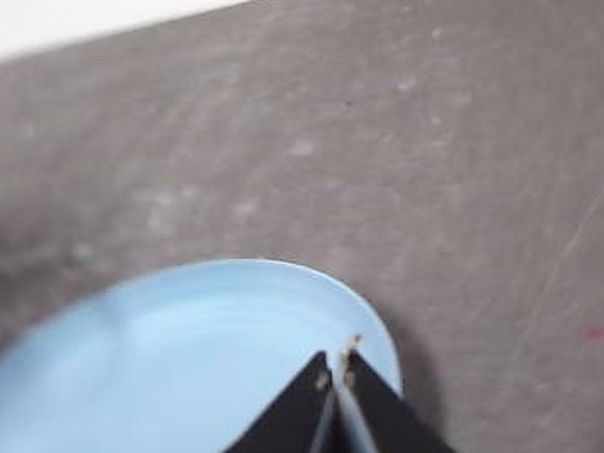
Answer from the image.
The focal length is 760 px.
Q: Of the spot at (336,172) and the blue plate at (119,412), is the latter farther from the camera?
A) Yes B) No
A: B) No
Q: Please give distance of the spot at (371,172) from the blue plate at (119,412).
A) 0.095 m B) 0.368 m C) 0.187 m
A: C) 0.187 m
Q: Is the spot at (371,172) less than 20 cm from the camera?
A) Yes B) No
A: B) No
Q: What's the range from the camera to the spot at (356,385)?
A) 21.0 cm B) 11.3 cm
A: B) 11.3 cm
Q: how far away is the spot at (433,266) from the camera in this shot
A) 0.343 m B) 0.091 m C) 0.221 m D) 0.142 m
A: A) 0.343 m
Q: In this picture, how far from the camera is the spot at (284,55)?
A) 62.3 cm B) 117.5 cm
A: A) 62.3 cm
